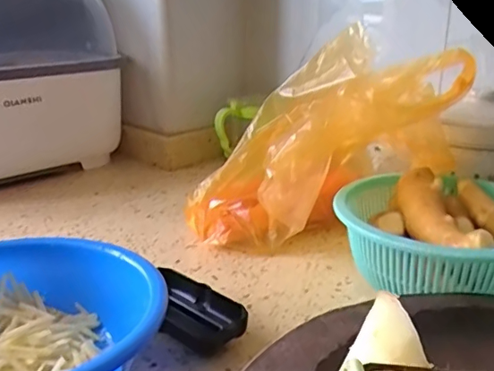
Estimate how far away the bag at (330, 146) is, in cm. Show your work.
Edge pixels: (191, 196), (475, 75)
Actual size ≈ 31.6 cm
Apparent size = √((475 - 191)² + (196 - 75)²) = 309 px
Focal length ≈ 510 px
Depth = focal length × actual size / apparent size = 510 × 31.6 / 309 = 52.2 cm
